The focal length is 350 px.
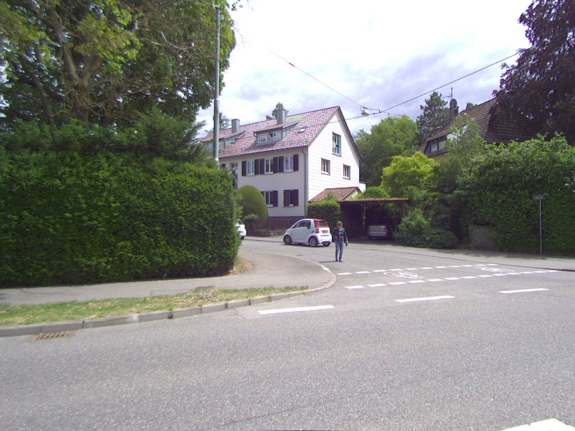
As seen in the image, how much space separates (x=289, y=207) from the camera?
1199 inches

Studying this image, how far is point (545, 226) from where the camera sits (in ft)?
55.3

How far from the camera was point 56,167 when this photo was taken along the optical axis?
903 centimetres

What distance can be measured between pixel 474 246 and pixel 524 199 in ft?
10.8

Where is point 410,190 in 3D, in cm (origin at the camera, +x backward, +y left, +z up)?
(-2170, -769, 151)

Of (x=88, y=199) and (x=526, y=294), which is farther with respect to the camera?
(x=88, y=199)

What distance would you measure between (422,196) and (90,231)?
21.0m

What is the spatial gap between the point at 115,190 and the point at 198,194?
6.78 ft

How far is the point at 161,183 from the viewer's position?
9.78 metres

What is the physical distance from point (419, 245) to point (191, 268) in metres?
13.7

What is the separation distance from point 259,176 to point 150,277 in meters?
23.4

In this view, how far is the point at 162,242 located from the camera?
972cm

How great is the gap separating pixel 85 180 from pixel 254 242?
1151cm

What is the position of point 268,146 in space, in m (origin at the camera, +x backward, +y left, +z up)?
(-31.40, 1.64, 5.84)

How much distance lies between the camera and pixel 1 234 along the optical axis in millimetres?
8551

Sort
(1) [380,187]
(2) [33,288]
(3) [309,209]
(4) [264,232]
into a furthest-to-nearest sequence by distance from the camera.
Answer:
(1) [380,187] > (4) [264,232] > (3) [309,209] > (2) [33,288]

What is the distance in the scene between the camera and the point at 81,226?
356 inches

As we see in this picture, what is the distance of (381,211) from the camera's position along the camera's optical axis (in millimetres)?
27408

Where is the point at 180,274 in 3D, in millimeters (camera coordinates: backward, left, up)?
(-9997, 2952, -1586)

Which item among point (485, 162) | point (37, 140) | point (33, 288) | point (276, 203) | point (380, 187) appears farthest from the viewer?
point (276, 203)

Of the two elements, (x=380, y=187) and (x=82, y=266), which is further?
(x=380, y=187)

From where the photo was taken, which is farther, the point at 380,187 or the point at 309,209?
the point at 380,187

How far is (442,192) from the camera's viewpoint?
20160mm
